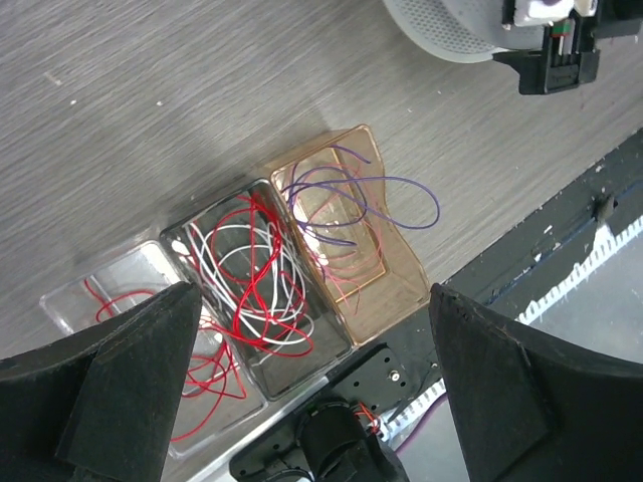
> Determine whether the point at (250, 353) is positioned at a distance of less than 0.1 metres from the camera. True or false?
False.
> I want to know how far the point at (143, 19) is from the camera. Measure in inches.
Approx. 10.7 inches.
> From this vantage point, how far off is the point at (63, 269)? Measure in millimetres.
Approx. 295 millimetres.
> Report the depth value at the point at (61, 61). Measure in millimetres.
Approx. 262 millimetres.
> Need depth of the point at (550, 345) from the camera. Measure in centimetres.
Approx. 8.5 centimetres.
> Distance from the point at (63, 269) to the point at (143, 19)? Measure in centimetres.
Approx. 19.1 centimetres.
